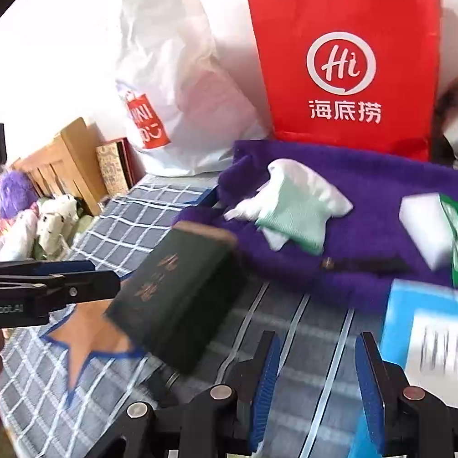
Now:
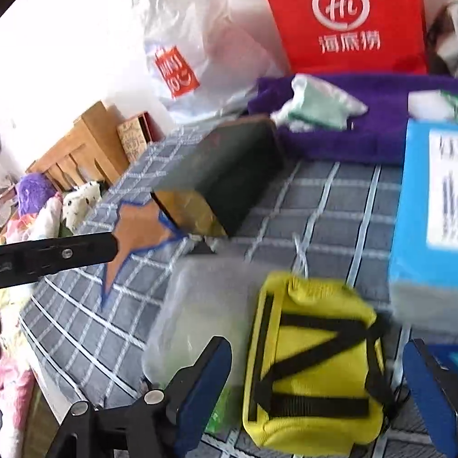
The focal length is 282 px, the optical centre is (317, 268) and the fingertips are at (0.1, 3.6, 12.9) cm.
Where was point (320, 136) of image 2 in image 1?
[289, 266]
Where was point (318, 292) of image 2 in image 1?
out of view
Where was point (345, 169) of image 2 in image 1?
[313, 311]
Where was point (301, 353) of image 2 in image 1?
out of view
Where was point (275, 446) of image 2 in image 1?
out of view
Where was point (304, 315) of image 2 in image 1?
out of view
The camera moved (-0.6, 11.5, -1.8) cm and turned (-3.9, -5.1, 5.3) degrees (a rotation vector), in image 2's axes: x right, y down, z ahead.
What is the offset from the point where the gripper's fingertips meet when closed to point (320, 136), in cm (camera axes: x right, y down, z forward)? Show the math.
Match in image 1: (289, 266)
Lens distortion: too large to triangulate
Depth by eye ≈ 25.6 cm
Right of the camera ≈ 0.3 cm
Down from the camera ≈ -13.0 cm
Offset = (right, down, depth) − fingertips = (0.3, -13.0, 25.6) − (0.1, 3.6, 12.9) = (0.2, -16.6, 12.7) cm
Between the fingers? no
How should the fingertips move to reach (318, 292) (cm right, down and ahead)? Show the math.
Match in image 1: out of view, so can't triangulate
Depth by eye ≈ 16.1 cm
Right of the camera = (x − centre x) × depth ÷ focal length = (318 − 317) × 16.1 ÷ 282 = 0.1 cm
Down from the camera = (y − centre y) × depth ÷ focal length = (292 − 268) × 16.1 ÷ 282 = 1.4 cm
Offset = (right, down, depth) − fingertips = (0.1, 1.4, 16.1) − (0.1, 3.6, 12.9) = (0.0, -2.2, 3.2) cm
Between the fingers? no
